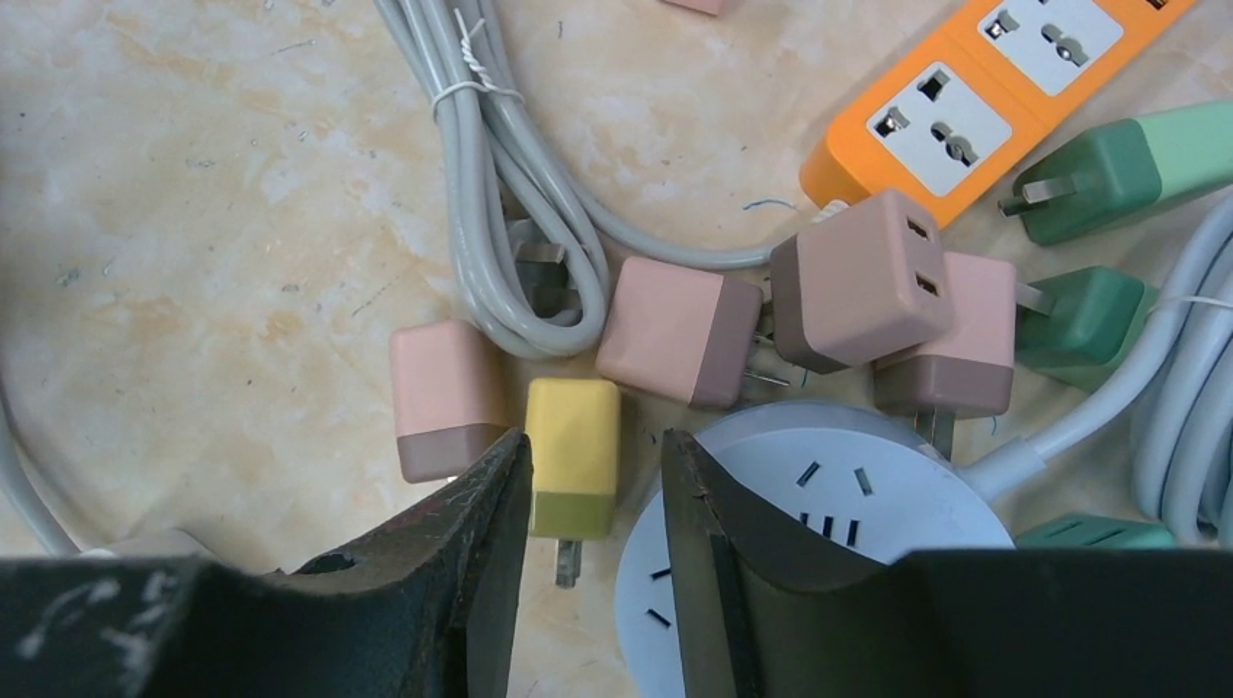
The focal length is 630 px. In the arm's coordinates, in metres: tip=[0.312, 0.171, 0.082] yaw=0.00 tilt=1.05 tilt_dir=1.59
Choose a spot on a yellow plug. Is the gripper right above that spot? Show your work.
Yellow plug: at (572, 406)
Where the gripper would land: (604, 444)
Offset right in the picture ≈ -0.009 m
Offset up in the picture ≈ 0.010 m
Picture right, in the arm's axes = (cos(yaw), sin(yaw)) = (cos(0.00), sin(0.00)) = (1.000, 0.000)
Picture up, in the arm's axes = (-sin(yaw), cos(yaw)) = (0.000, 1.000)
Move = offset right * picture right + offset up * picture up = -0.009 * (1.000, 0.000) + 0.010 * (0.000, 1.000) = (-0.009, 0.010) m
Goal = tip + move = (0.312, 0.171) + (-0.009, 0.010) = (0.303, 0.181) m
Length of the move = sqrt((-0.009)^2 + 0.010^2) = 0.013 m
Lined up (within 0.02 m)? 0.013 < 0.02, so yes
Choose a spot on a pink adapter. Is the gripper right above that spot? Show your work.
Pink adapter: at (451, 420)
Where the gripper would land: (604, 444)
Offset right in the picture ≈ -0.043 m
Offset up in the picture ≈ 0.006 m
Picture right, in the arm's axes = (cos(yaw), sin(yaw)) = (cos(0.00), sin(0.00)) = (1.000, 0.000)
Picture up, in the arm's axes = (-sin(yaw), cos(yaw)) = (0.000, 1.000)
Move = offset right * picture right + offset up * picture up = -0.043 * (1.000, 0.000) + 0.006 * (0.000, 1.000) = (-0.043, 0.006) m
Goal = tip + move = (0.312, 0.171) + (-0.043, 0.006) = (0.269, 0.177) m
Length of the move = sqrt((-0.043)^2 + 0.006^2) = 0.043 m
Lined up (within 0.02 m)? 0.043 >= 0.02, so no
